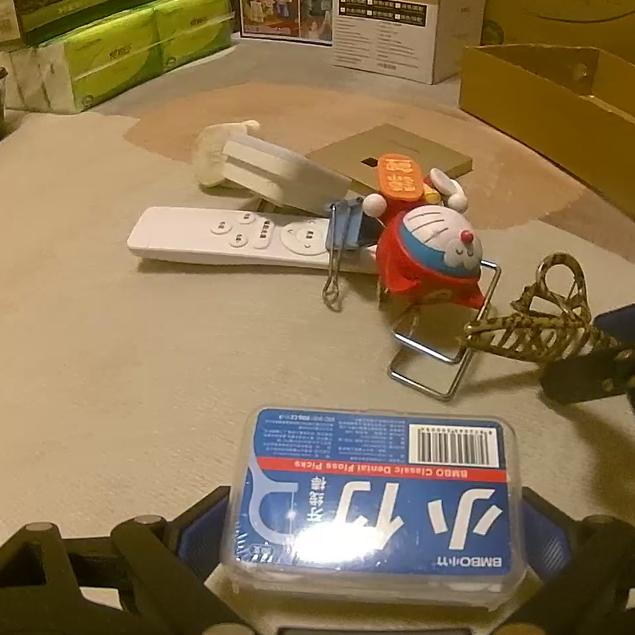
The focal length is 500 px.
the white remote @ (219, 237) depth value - 25.4 cm
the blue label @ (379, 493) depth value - 13.1 cm
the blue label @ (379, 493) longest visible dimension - 7.3 cm
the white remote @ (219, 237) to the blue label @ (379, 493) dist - 18.2 cm
